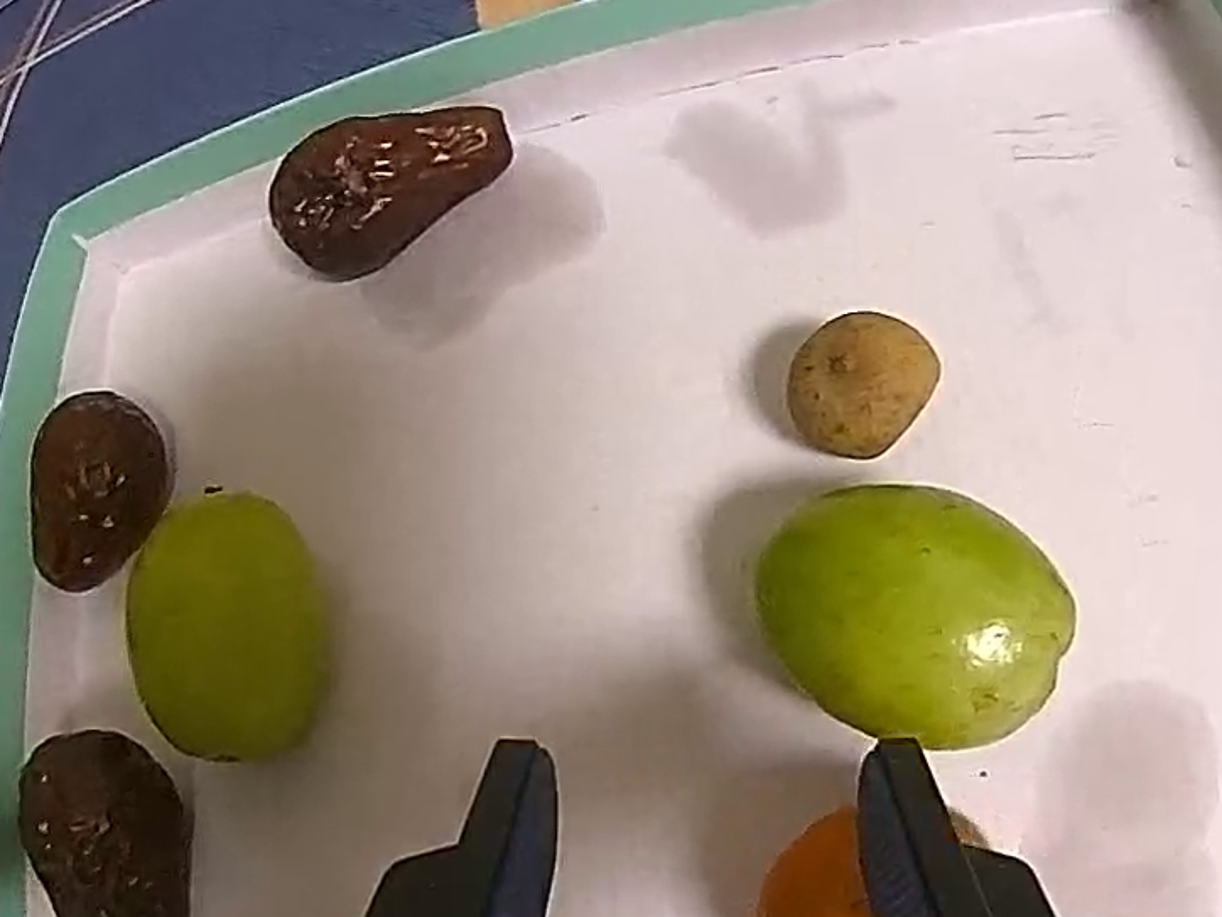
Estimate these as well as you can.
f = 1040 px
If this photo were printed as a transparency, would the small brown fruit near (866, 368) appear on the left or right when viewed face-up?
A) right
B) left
A)
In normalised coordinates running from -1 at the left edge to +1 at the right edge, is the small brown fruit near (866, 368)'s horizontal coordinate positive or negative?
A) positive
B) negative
A)
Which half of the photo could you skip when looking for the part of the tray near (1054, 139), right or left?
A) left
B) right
A)
